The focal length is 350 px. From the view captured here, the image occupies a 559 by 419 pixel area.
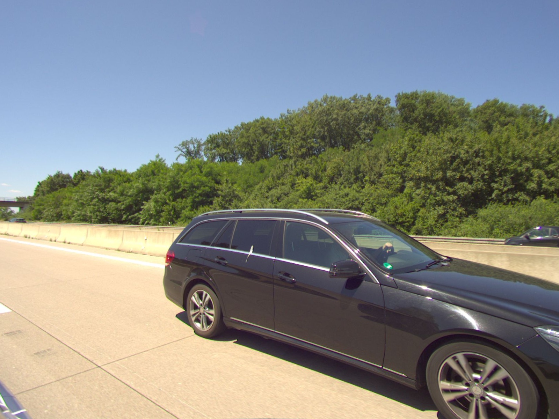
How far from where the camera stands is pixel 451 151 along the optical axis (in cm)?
3099

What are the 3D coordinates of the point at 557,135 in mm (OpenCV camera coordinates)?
(23386, -6078, 30185)

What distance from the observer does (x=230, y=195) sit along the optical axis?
4483 cm

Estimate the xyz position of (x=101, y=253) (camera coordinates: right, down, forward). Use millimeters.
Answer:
(-6758, 1624, 12994)

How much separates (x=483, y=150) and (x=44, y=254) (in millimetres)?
32553

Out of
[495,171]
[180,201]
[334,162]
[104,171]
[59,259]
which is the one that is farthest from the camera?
[104,171]

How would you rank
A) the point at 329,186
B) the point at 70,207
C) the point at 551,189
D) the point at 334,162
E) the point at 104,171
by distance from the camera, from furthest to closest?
the point at 70,207 > the point at 104,171 > the point at 334,162 > the point at 329,186 > the point at 551,189

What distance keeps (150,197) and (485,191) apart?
48.8m

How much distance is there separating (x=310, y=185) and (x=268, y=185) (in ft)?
25.6

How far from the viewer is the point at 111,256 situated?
12.0 m

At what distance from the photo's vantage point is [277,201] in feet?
133

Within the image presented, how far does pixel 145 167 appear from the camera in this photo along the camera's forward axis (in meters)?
68.1

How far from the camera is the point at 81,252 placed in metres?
13.5

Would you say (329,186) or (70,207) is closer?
(329,186)

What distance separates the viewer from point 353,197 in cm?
3404

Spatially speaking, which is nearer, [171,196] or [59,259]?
[59,259]

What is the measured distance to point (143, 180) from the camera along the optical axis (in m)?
58.5

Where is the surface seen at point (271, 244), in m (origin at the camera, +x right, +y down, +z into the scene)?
(-0.14, 0.55, 5.62)

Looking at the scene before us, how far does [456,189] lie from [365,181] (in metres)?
9.39

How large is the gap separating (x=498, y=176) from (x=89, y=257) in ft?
102

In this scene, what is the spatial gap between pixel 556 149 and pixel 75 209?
7737 centimetres

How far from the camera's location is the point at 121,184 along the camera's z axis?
63.0 metres

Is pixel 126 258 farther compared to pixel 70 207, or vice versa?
pixel 70 207
